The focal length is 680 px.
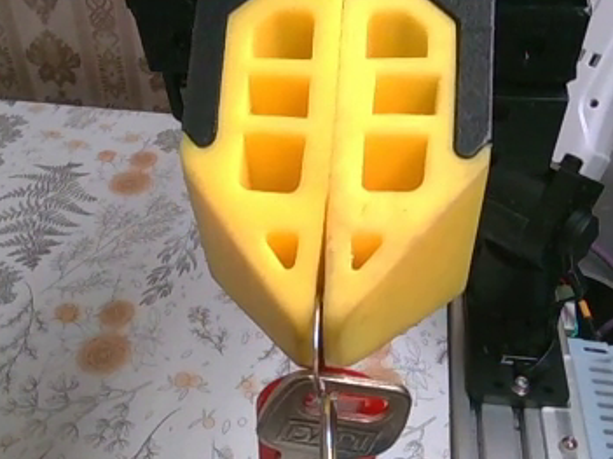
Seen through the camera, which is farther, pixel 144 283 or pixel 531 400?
pixel 144 283

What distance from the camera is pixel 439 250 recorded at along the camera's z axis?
10.9 centimetres

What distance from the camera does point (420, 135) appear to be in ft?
0.355

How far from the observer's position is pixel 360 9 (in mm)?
118

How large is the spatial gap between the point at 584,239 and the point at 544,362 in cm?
9.9

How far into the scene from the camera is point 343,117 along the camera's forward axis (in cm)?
11.0

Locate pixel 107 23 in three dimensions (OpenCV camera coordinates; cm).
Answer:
(-22.8, -23.6, 78.9)

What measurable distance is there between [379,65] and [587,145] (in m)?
0.359

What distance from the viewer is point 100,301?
54.7cm

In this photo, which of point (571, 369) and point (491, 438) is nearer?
point (491, 438)

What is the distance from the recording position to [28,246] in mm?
597

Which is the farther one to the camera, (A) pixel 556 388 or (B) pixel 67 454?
(A) pixel 556 388

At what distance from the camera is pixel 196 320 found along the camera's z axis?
53.4 centimetres

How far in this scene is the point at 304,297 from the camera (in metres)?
0.101

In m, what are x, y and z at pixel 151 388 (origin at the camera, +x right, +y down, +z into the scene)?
(-0.111, 0.114, 0.483)

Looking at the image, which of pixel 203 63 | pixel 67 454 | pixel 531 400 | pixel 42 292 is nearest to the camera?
pixel 203 63

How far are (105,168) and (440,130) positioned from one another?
627 mm

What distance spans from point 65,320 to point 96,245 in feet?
0.295

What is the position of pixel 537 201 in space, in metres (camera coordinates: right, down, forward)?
(0.149, -0.018, 0.440)

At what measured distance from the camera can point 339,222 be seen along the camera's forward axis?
0.339 feet

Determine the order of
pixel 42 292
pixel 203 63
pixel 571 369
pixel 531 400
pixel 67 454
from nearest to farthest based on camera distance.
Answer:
1. pixel 203 63
2. pixel 67 454
3. pixel 531 400
4. pixel 571 369
5. pixel 42 292

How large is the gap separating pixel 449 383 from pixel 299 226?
1.377ft

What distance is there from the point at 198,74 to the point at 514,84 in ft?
0.267
